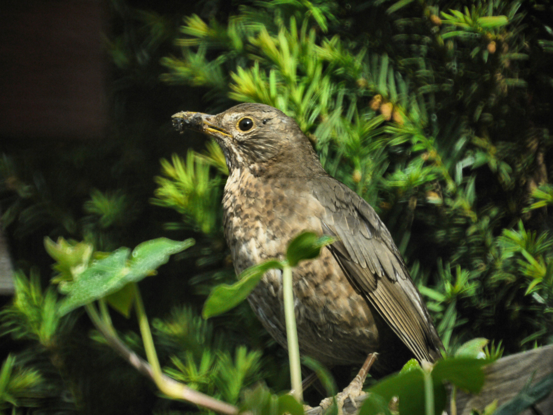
gripper aperture needed for the bird at (343, 271)? Round it. Answer: Looks like 7cm.
